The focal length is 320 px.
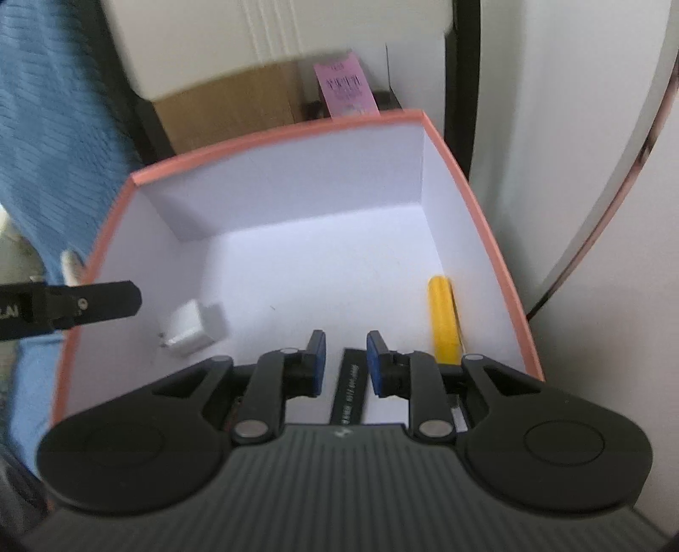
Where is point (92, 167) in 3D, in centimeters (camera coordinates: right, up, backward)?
(-27.0, 11.2, -23.8)

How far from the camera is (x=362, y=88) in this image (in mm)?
846

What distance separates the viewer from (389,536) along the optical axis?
0.107 feet

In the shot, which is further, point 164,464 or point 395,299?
point 395,299

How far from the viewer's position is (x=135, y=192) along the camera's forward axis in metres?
0.249

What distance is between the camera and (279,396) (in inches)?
2.74

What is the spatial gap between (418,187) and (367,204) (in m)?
0.051

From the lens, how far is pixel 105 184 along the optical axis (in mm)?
258

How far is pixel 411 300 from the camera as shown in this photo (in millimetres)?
247

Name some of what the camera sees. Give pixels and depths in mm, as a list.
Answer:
- black strip [349,391]: 214 mm

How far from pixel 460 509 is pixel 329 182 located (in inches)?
10.38

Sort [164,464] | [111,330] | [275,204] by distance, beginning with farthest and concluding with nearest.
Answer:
[275,204]
[111,330]
[164,464]

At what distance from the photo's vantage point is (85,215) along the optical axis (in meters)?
0.282

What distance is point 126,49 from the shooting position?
0.160 metres

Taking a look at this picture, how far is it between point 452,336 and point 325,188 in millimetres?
166

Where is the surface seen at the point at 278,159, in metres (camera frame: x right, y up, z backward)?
(-0.056, 0.093, -0.246)

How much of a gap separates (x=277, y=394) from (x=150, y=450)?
0.109 feet

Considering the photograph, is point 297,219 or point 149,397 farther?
point 297,219
